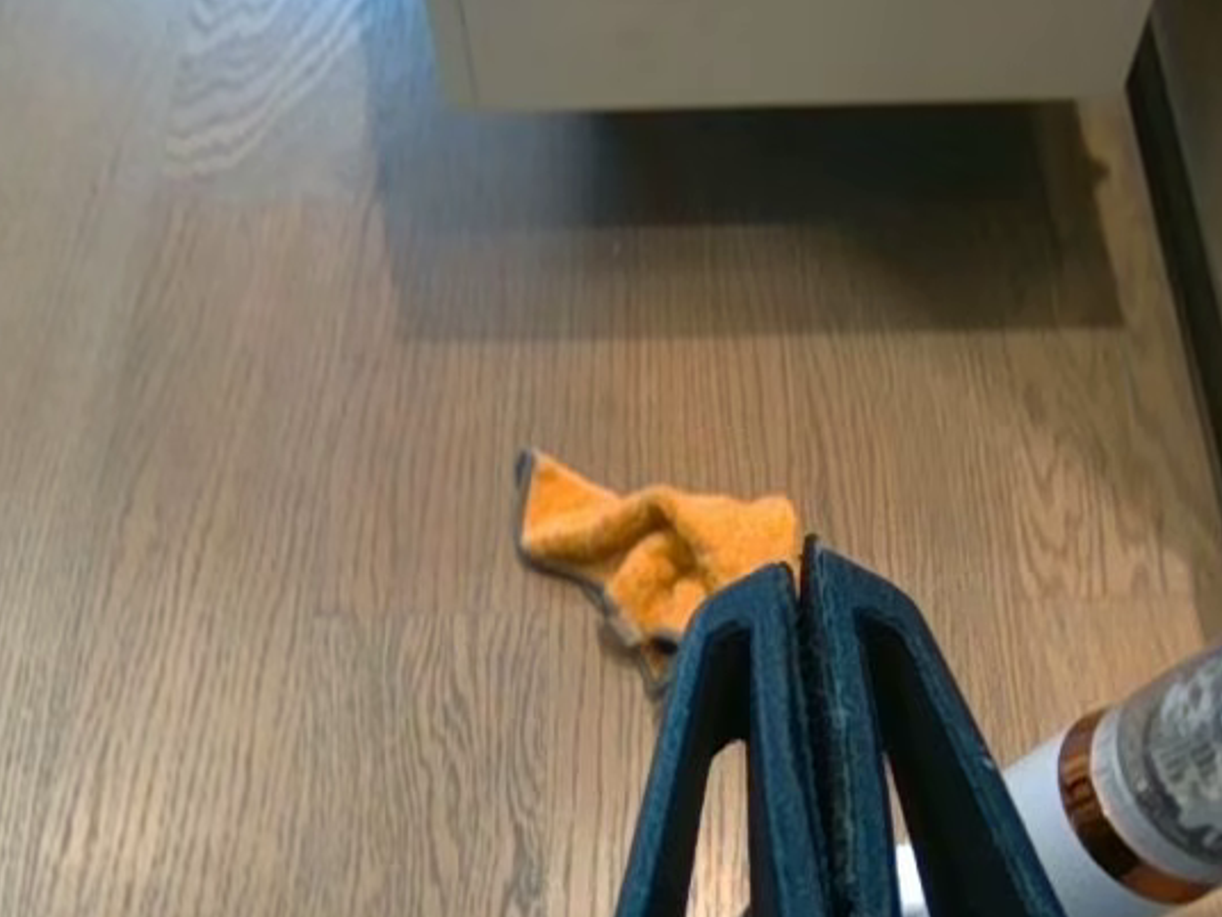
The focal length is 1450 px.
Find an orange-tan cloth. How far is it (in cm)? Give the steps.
Position in the image: (650, 546)
Edge pixels: (632, 649), (663, 485)
Span in the image = √((663 − 632)² + (649 − 485)²) = 167 px
True span ≈ 8.5 cm
Distance = focal length × true span ÷ span in the image = 1450 × 8.5 ÷ 167 = 73.8 cm
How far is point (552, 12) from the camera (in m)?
0.745
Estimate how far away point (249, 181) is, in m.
0.924
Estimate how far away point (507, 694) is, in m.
0.757
